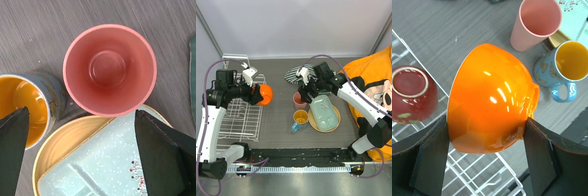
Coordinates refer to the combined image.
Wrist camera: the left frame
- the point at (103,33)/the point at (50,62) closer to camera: the point at (103,33)
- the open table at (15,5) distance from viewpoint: 329 millimeters
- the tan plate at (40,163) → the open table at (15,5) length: 239 millimeters
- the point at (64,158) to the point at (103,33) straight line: 187 millimeters
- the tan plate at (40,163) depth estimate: 337 millimeters
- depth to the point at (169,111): 346 millimeters
